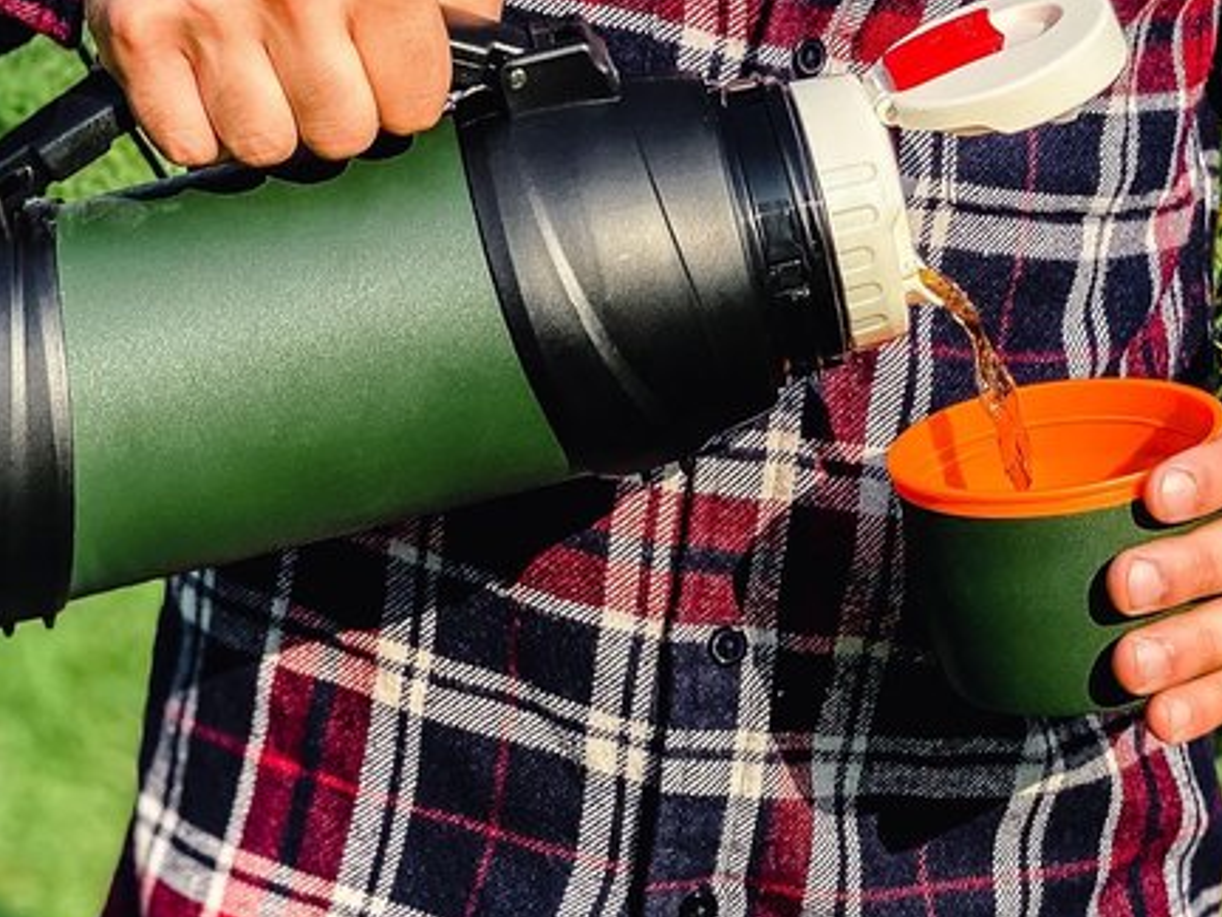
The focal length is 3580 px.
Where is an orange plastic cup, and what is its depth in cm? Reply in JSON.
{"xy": [1036, 533], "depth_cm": 86.4}
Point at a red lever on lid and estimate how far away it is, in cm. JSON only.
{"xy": [943, 49], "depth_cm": 85.9}
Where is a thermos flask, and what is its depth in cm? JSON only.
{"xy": [357, 304], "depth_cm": 84.3}
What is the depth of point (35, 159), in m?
0.859
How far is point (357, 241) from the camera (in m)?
0.844
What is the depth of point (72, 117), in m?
0.864
